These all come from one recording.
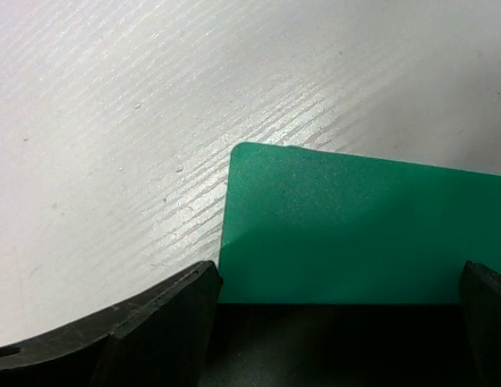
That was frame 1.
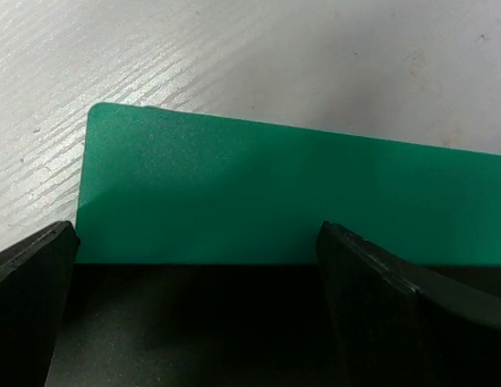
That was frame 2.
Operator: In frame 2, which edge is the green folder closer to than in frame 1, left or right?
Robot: left
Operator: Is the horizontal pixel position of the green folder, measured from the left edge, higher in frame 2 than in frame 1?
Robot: no
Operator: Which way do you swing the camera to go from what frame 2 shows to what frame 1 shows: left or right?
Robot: left
